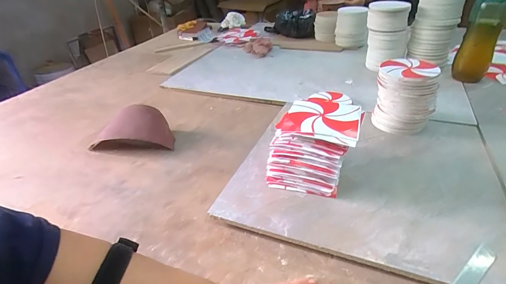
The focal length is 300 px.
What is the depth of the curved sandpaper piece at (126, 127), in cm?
64.4
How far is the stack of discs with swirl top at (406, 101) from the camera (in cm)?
59.0
